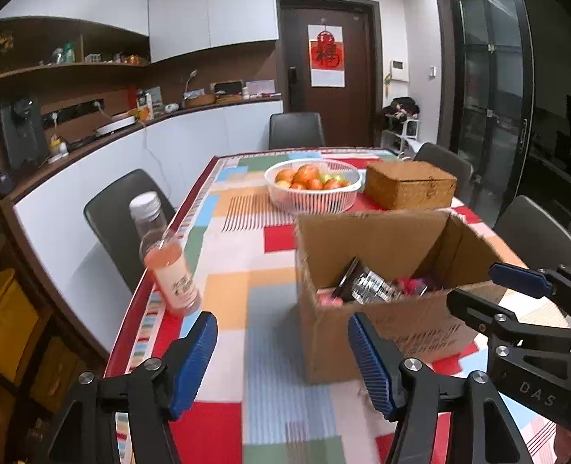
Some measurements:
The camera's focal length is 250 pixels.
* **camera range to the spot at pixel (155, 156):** 145.3 cm
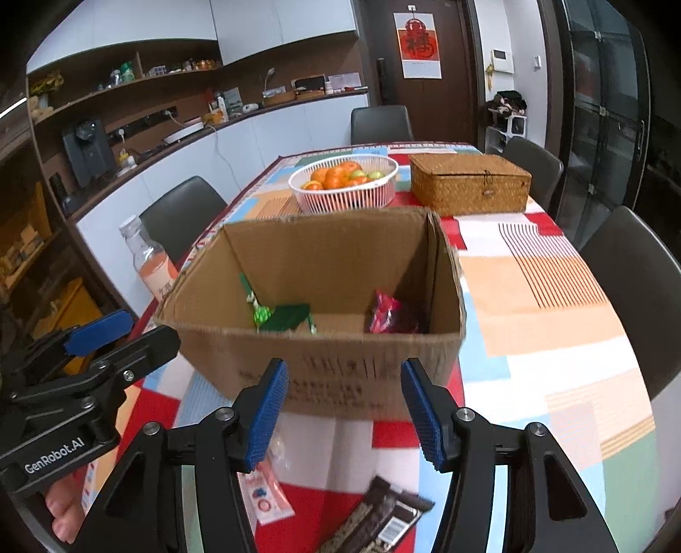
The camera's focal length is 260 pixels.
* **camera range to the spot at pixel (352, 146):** 102.3 cm
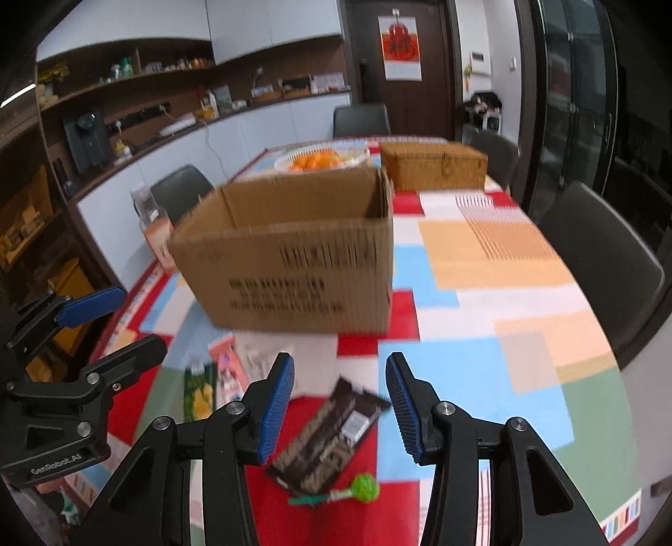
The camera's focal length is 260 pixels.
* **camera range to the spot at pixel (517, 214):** 46.5 cm
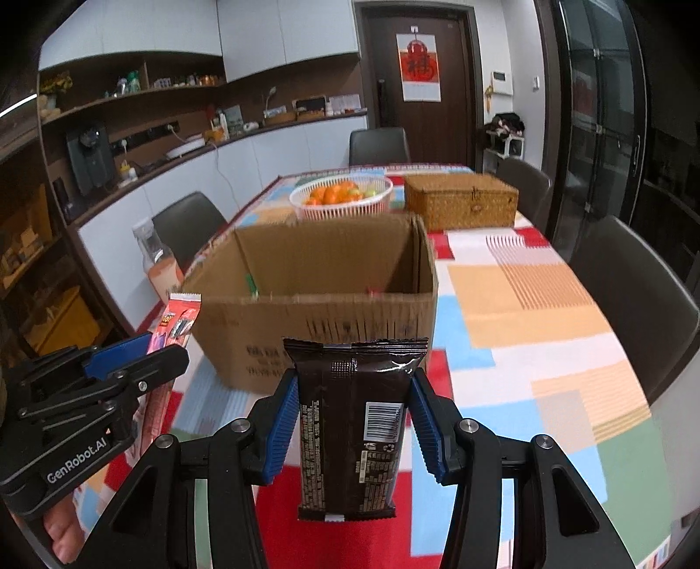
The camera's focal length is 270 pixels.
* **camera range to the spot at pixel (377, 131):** 149.9 cm
